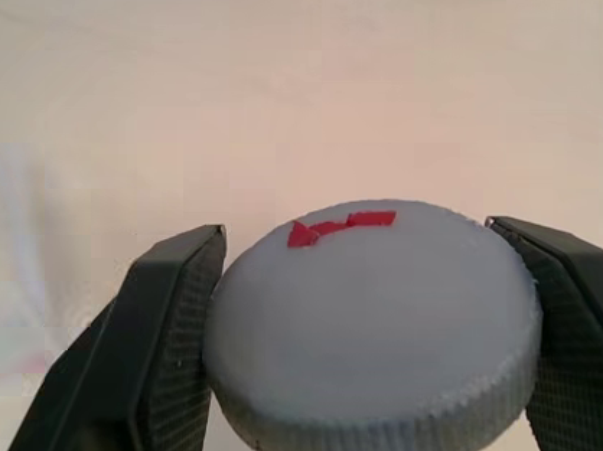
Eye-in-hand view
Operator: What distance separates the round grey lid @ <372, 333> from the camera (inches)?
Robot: Roughly 2.9in from the viewpoint.
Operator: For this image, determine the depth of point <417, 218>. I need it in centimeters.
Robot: Estimated at 9.1cm.
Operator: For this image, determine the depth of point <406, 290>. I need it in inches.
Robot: Estimated at 3.1in.
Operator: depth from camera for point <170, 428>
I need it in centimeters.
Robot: 6.6cm, roughly.
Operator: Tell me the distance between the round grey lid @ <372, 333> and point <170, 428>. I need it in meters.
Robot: Close to 0.027m.
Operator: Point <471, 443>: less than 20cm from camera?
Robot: yes
